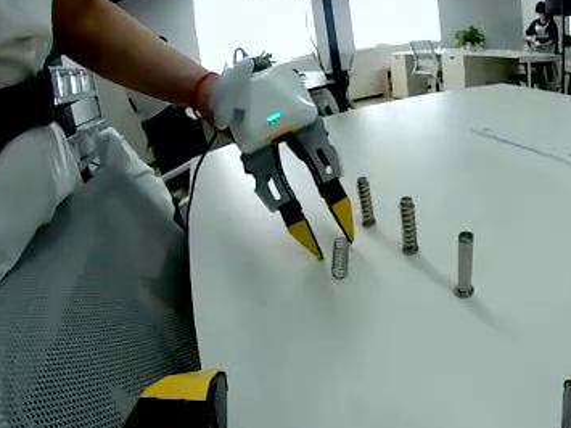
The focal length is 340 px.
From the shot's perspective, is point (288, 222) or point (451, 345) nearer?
point (451, 345)

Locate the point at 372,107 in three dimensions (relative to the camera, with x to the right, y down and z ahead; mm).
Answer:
(256, -333, 994)

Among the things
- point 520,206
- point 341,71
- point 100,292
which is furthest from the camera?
point 341,71

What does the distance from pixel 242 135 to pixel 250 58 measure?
6.5 centimetres

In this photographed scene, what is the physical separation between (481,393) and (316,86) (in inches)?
40.79

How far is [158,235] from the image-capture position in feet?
1.50

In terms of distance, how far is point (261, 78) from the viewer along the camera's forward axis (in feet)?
0.88

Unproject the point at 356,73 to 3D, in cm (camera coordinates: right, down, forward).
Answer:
(97.7, -214.5, 480.2)

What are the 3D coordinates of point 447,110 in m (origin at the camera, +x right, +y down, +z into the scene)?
(0.418, -0.283, 0.802)

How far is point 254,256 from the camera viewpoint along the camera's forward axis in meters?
0.39

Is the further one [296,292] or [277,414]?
[296,292]

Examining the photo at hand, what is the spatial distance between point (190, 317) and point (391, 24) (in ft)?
17.77

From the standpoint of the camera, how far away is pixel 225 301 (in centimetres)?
33.3

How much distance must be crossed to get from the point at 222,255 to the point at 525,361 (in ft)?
1.12

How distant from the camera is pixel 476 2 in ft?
14.73

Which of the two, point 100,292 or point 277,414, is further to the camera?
point 100,292

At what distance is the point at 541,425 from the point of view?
131mm

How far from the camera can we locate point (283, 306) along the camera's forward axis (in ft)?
1.00

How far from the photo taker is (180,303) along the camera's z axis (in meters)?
0.39

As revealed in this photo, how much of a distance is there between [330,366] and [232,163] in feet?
1.94

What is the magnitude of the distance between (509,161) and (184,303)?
51.9 centimetres

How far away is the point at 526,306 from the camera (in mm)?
214

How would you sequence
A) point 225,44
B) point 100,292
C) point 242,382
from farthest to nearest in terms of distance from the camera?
point 225,44 → point 100,292 → point 242,382
